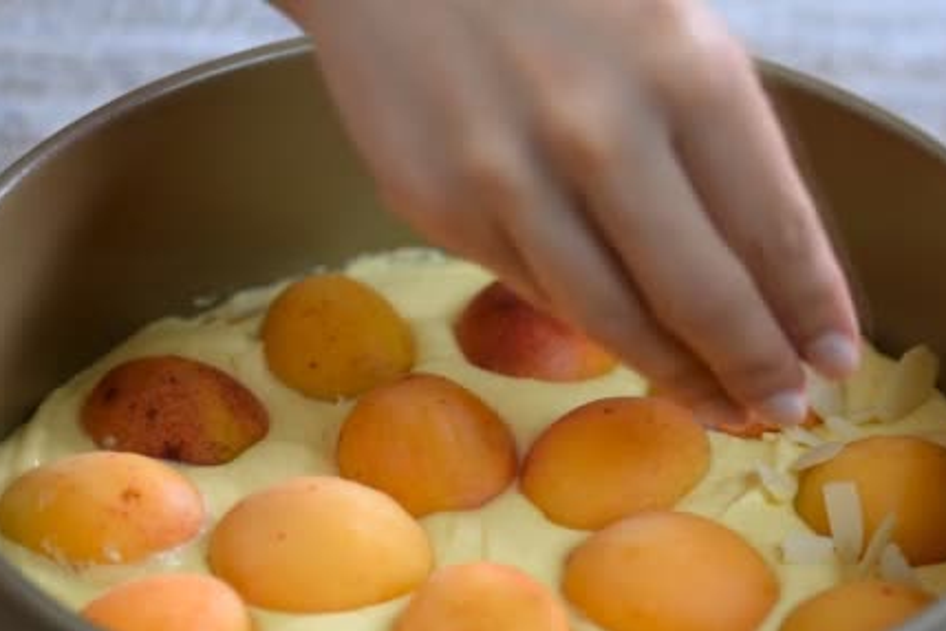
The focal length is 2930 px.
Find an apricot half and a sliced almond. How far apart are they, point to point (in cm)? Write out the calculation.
Apricot half: at (318, 548), depth ~ 55.7 cm
Sliced almond: at (845, 519), depth ~ 58.4 cm
Offset in the image plane ~ 10.4 cm
Depth offset = 58.4 - 55.7 = 2.7 cm
Distance = sqrt(offset in the image plane**2 + depth offset**2) = sqrt(10.4**2 + 2.7**2) = 10.7 cm
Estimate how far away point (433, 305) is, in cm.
66.9
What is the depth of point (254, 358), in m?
0.649
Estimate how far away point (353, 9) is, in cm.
51.7
